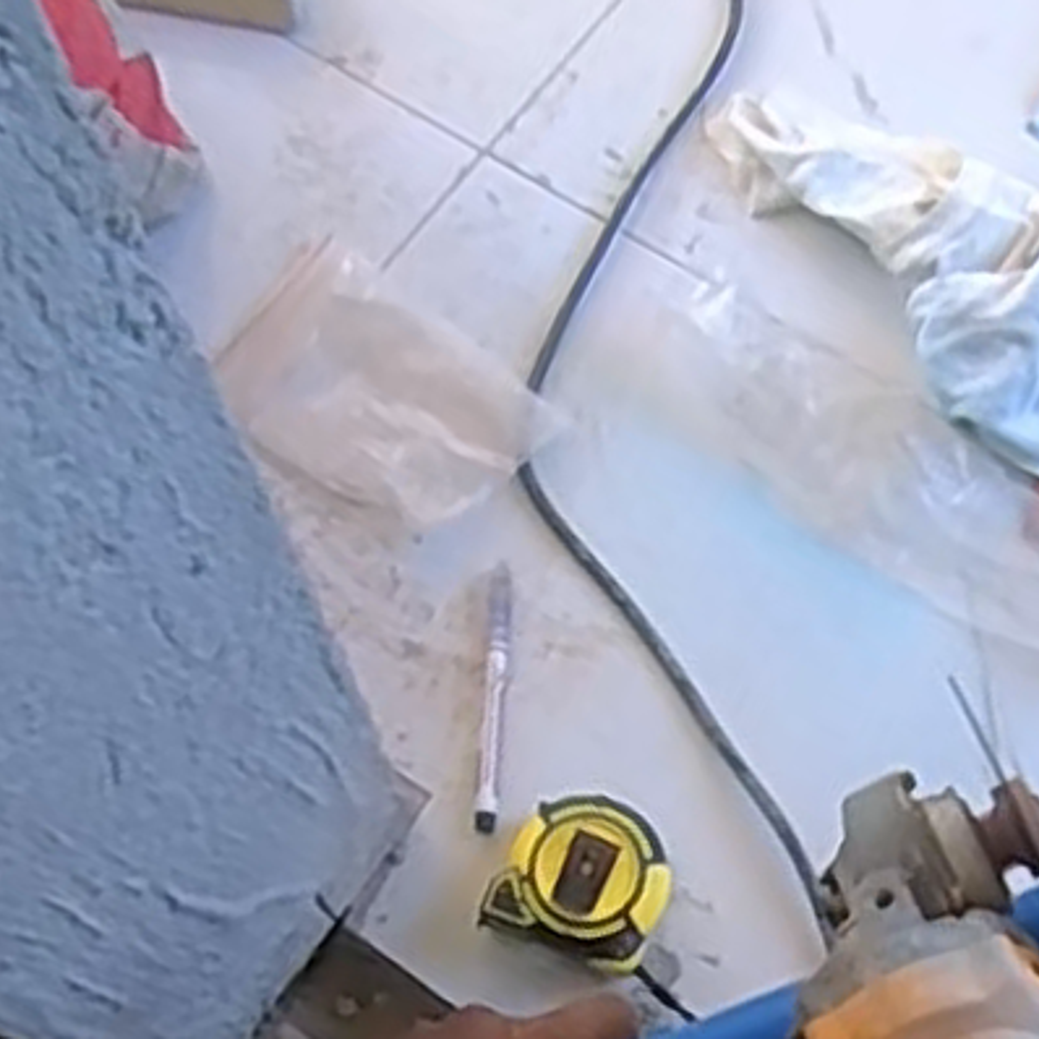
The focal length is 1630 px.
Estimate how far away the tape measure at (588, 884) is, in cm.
72.0
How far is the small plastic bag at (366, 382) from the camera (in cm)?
84.0
